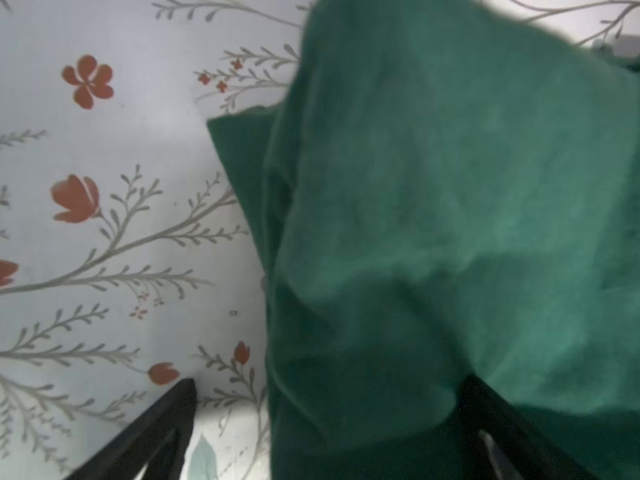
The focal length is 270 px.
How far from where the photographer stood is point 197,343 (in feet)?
0.330

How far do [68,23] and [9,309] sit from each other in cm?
9.4

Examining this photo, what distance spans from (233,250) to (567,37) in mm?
185

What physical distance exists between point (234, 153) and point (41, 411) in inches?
4.11

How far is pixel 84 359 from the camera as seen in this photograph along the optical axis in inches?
3.75

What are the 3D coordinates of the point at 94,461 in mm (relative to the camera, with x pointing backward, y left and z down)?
(-63, 52, 47)

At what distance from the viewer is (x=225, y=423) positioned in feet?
0.332

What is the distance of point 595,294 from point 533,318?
0.078 feet

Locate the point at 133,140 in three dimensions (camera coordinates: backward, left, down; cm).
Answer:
(-10.0, 6.8, -3.4)

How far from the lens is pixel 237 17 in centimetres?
10.7

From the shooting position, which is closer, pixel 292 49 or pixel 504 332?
pixel 504 332

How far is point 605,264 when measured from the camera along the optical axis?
88 mm

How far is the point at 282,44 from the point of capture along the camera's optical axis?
109mm

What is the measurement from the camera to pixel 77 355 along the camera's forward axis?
0.095 m

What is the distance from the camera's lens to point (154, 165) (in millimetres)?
101

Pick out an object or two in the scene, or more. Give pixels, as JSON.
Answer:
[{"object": "green t-shirt", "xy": [462, 208]}]
